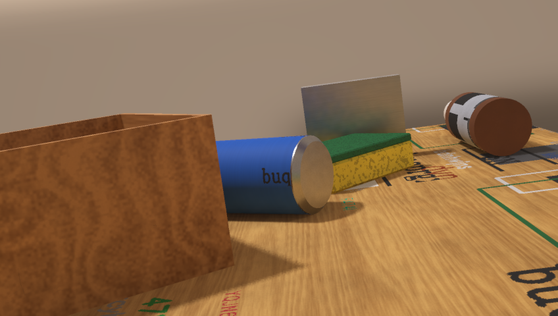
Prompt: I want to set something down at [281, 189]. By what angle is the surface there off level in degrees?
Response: 82

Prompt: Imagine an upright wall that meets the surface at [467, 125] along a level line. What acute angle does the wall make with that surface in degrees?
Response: 7

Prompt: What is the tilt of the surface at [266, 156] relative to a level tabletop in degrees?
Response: 49

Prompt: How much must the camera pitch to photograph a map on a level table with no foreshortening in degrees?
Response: 82

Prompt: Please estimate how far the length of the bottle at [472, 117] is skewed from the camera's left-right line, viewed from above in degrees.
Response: 90

